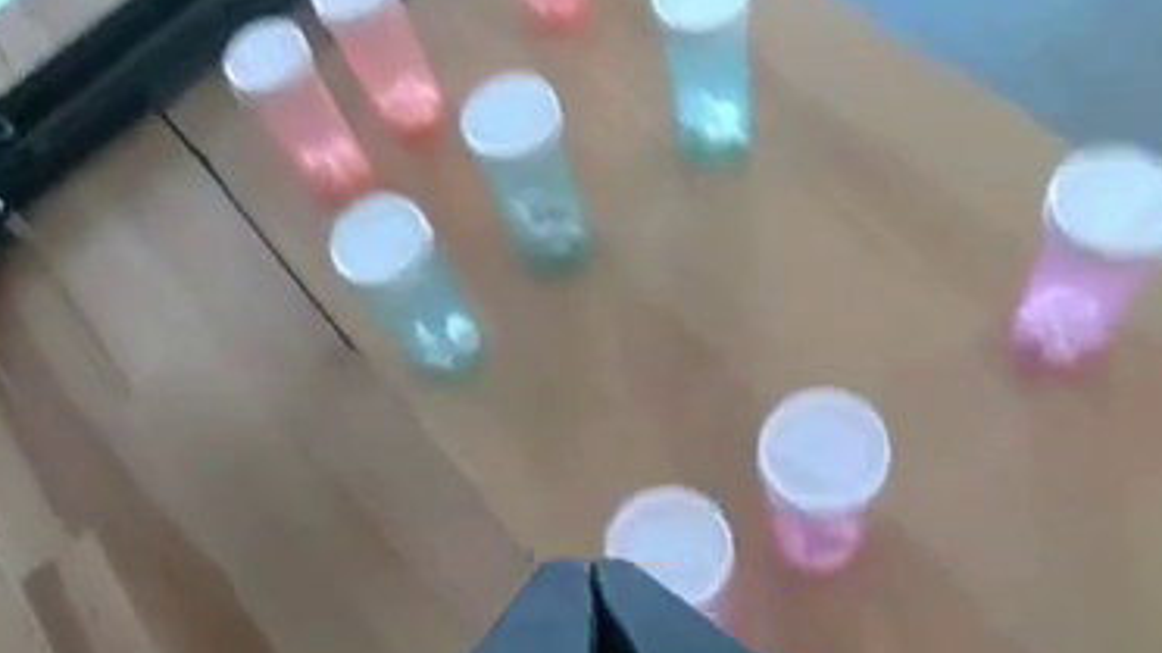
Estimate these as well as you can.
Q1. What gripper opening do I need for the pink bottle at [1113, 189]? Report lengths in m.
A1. 0.024 metres

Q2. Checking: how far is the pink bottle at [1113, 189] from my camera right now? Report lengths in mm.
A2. 216 millimetres

